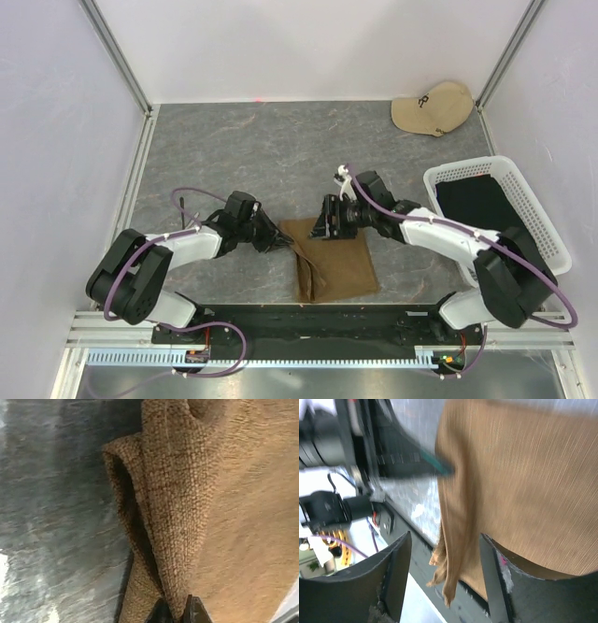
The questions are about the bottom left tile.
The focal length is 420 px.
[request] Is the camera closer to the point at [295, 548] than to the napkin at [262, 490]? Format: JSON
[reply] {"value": false}
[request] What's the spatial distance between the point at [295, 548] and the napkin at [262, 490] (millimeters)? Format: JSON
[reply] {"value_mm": 109}
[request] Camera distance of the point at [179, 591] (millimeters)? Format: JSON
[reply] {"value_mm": 120}
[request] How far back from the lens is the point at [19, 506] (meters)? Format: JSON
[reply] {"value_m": 0.113}
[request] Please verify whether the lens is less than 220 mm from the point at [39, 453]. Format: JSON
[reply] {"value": true}
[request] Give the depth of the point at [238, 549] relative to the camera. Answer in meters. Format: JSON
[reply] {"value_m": 0.228}
